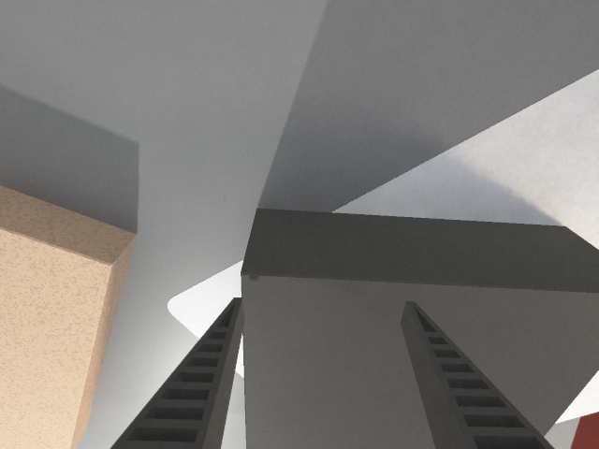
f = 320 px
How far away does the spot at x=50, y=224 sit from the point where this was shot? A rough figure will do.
18 centimeters
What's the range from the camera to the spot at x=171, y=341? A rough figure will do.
25 centimeters
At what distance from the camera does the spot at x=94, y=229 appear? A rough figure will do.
19 centimeters
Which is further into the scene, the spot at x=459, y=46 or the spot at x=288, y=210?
the spot at x=288, y=210
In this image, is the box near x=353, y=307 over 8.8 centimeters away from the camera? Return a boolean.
true
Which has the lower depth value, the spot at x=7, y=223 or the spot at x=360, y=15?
the spot at x=360, y=15
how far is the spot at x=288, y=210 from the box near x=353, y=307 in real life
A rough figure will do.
7 centimeters
